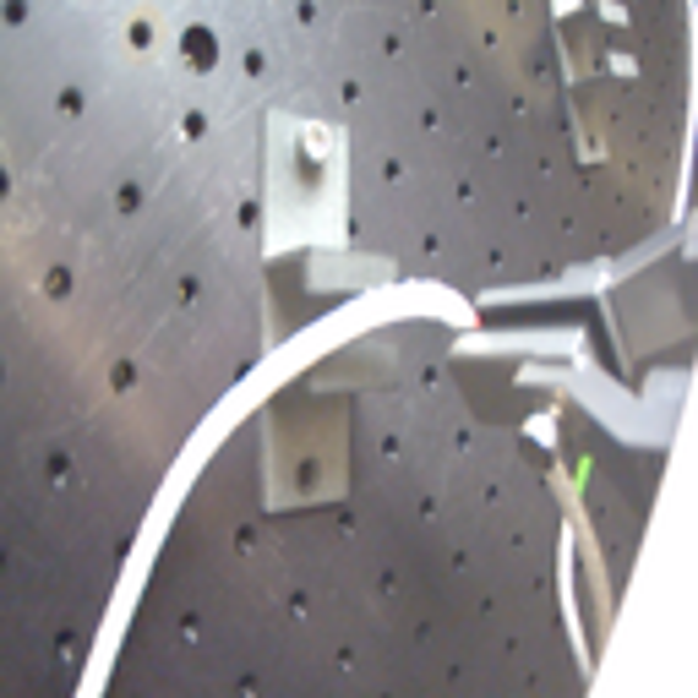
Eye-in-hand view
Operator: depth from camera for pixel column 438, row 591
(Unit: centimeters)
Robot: around 20.0 centimeters
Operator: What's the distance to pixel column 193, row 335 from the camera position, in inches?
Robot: around 5.8 inches
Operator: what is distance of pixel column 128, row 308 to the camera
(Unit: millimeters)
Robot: around 137 millimeters
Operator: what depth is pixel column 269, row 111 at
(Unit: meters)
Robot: around 0.157 meters
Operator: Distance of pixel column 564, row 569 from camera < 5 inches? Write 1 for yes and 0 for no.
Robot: 0
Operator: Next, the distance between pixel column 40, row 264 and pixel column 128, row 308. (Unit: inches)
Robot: around 0.9 inches
